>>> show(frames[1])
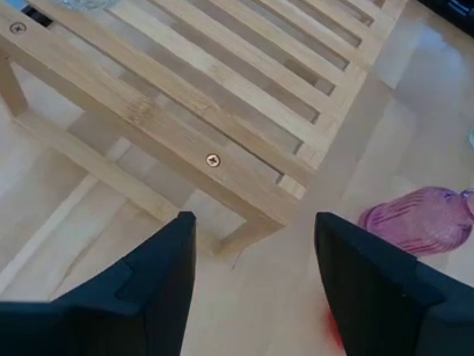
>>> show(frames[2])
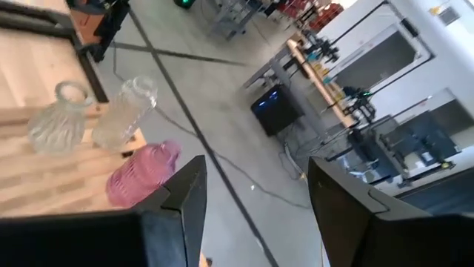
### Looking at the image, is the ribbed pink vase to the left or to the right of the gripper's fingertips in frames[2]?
Left

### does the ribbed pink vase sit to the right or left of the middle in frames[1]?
Right

